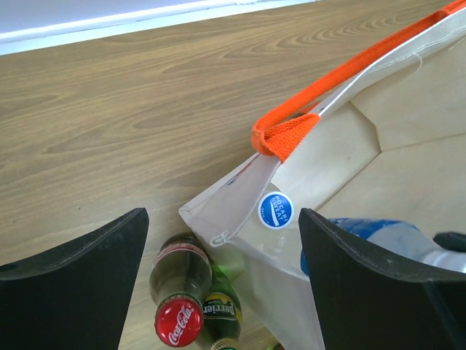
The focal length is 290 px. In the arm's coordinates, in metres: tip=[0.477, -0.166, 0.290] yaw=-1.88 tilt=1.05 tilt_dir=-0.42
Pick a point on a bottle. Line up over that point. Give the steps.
Bottle: pixel (180, 281)
Spot straight below the gripper: (194, 221)
Offset right in the picture ≈ -0.020 m
Offset up in the picture ≈ -0.045 m
Picture right, in the arm's axes = (cos(yaw), sin(yaw)) = (cos(-1.88), sin(-1.88)) = (-0.304, -0.953)
Picture up, in the arm's axes = (-sin(yaw), cos(yaw)) = (0.953, -0.304)
Move = offset right × picture right + offset up × picture up = -0.020 × (-0.304, -0.953) + (-0.045) × (0.953, -0.304) = (-0.037, 0.033) m
New position = tip + move = (0.477, -0.166) + (-0.037, 0.033) = (0.440, -0.133) m
Length of the move = √((-0.037)² + 0.033²) = 0.050 m
Lined up already (within 0.02 m)? 0.050 ≥ 0.02, so no
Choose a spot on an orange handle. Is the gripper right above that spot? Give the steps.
Orange handle: pixel (272, 138)
Spot straight below the gripper: (194, 221)
Offset right in the picture ≈ 0.033 m
Offset up in the picture ≈ 0.046 m
Picture right, in the arm's axes = (cos(yaw), sin(yaw)) = (cos(-1.88), sin(-1.88)) = (-0.304, -0.953)
Picture up, in the arm's axes = (-sin(yaw), cos(yaw)) = (0.953, -0.304)
Move = offset right × picture right + offset up × picture up = 0.033 × (-0.304, -0.953) + 0.046 × (0.953, -0.304) = (0.034, -0.045) m
New position = tip + move = (0.477, -0.166) + (0.034, -0.045) = (0.511, -0.211) m
Length of the move = √(0.034² + (-0.045)²) = 0.056 m
Lined up (within 0.02 m)? 0.056 ≥ 0.02, so no
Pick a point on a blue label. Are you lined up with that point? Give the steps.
Blue label: pixel (275, 205)
Spot straight below the gripper: (194, 221)
Offset right in the picture ≈ 0.050 m
Offset up in the picture ≈ 0.009 m
Picture right, in the arm's axes = (cos(yaw), sin(yaw)) = (cos(-1.88), sin(-1.88)) = (-0.304, -0.953)
Picture up, in the arm's axes = (-sin(yaw), cos(yaw)) = (0.953, -0.304)
Move = offset right × picture right + offset up × picture up = 0.050 × (-0.304, -0.953) + 0.009 × (0.953, -0.304) = (-0.007, -0.050) m
New position = tip + move = (0.477, -0.166) + (-0.007, -0.050) = (0.470, -0.216) m
Length of the move = √((-0.007)² + (-0.050)²) = 0.050 m
Lined up (within 0.02 m)? 0.050 ≥ 0.02, so no
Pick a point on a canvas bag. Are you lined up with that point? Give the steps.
Canvas bag: pixel (381, 156)
Spot straight below the gripper: (194, 221)
Offset right in the picture ≈ 0.293 m
Offset up in the picture ≈ 0.102 m
Picture right, in the arm's axes = (cos(yaw), sin(yaw)) = (cos(-1.88), sin(-1.88)) = (-0.304, -0.953)
Picture up, in the arm's axes = (-sin(yaw), cos(yaw)) = (0.953, -0.304)
Move = offset right × picture right + offset up × picture up = 0.293 × (-0.304, -0.953) + 0.102 × (0.953, -0.304) = (0.008, -0.310) m
New position = tip + move = (0.477, -0.166) + (0.008, -0.310) = (0.485, -0.476) m
Length of the move = √(0.008² + (-0.310)²) = 0.310 m
Lined up (within 0.02 m)? 0.310 ≥ 0.02, so no
